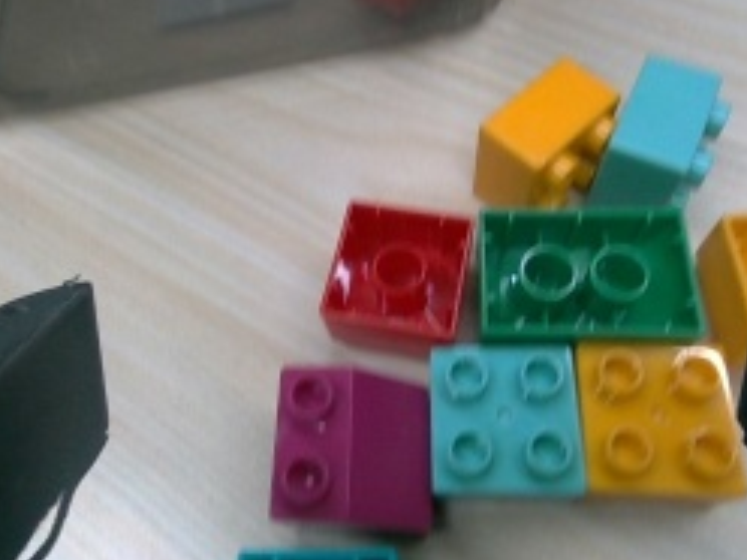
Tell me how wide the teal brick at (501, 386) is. Around 3.1 centimetres.
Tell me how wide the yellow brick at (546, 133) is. Around 4.3 centimetres.
